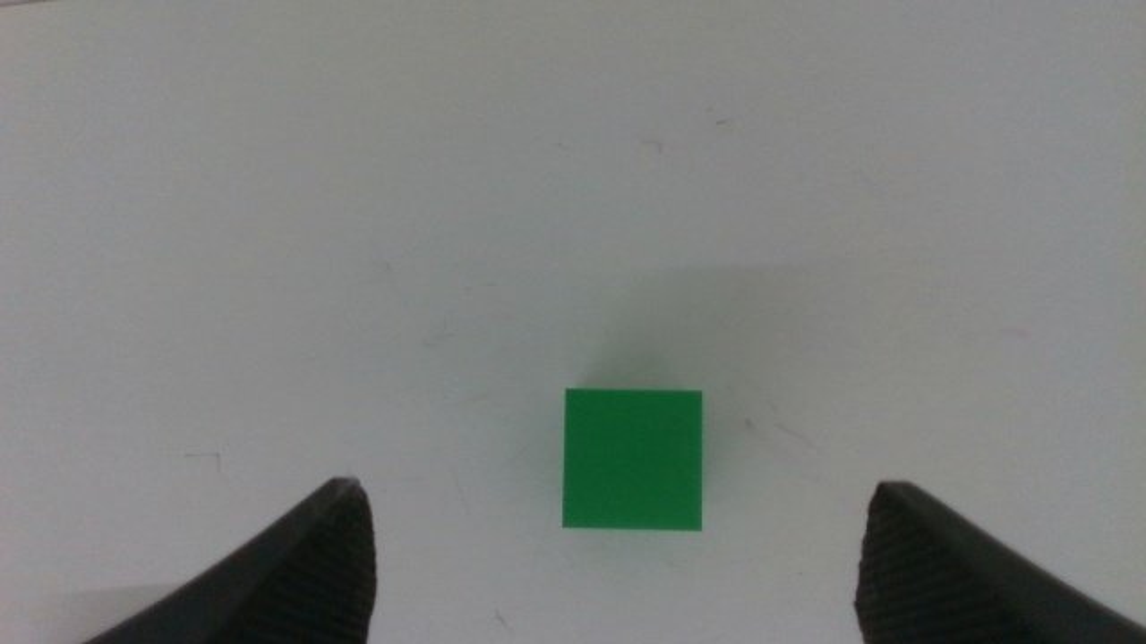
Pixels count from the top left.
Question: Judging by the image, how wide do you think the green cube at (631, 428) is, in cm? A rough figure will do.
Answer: 5

